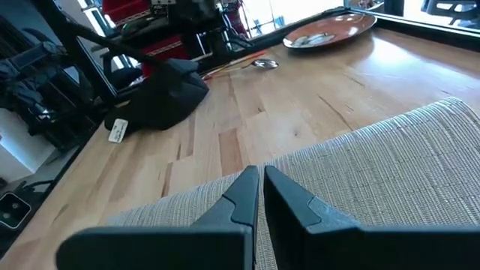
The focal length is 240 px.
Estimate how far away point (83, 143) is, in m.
0.57
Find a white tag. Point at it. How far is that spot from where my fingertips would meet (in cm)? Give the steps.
Where the fingertips would meet: pixel (263, 176), depth ~ 10.9 cm
White tag: pixel (121, 124), depth ~ 53.1 cm
Forward = object depth - fingertip depth = 53.1 - 10.9 = 42.2 cm
Right of the fingertips ~ -27.1 cm
Down from the fingertips ~ -4.3 cm
Total distance = sqrt(forward**2 + right**2 + down**2) = sqrt(42.2**2 + (-27.1)**2 + (-4.3)**2) = 50.3 cm
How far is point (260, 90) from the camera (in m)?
0.48
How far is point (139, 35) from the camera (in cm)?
103.7
